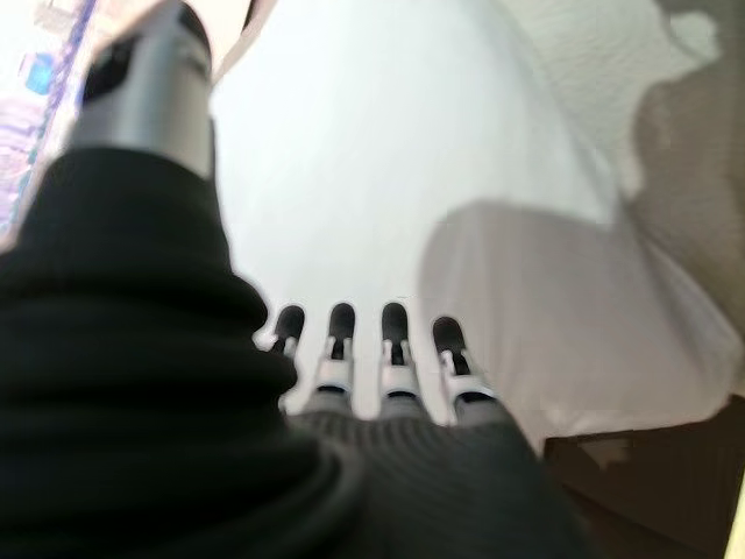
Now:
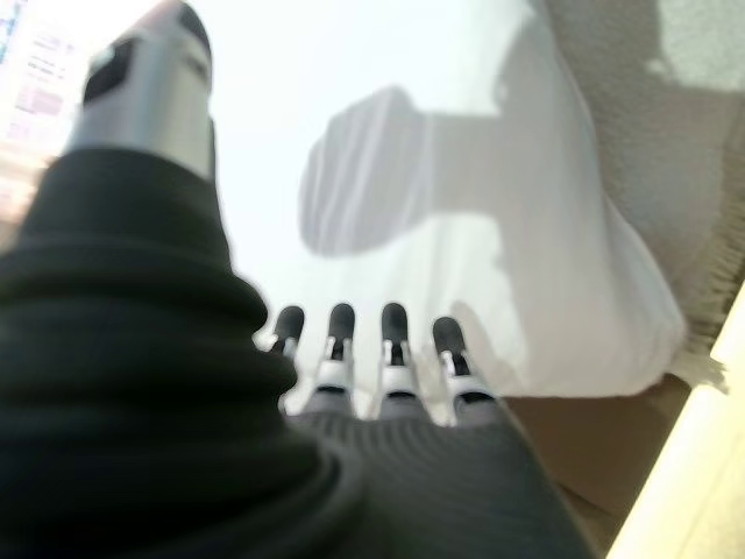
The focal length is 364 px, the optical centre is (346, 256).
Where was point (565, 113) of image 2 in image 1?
[585, 169]
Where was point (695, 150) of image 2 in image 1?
[705, 186]
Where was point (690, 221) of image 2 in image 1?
[717, 247]
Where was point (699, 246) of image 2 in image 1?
[730, 267]
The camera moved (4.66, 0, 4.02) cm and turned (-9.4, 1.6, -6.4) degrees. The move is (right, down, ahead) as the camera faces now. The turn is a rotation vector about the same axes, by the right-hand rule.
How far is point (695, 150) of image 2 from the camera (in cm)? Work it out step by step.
Same point in image 1: (705, 186)
Lens distortion: too large to triangulate
Estimated depth ≈ 28.8 cm
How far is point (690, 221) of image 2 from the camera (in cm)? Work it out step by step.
Same point in image 1: (717, 247)
Lens distortion: too large to triangulate
Estimated depth ≈ 28.5 cm
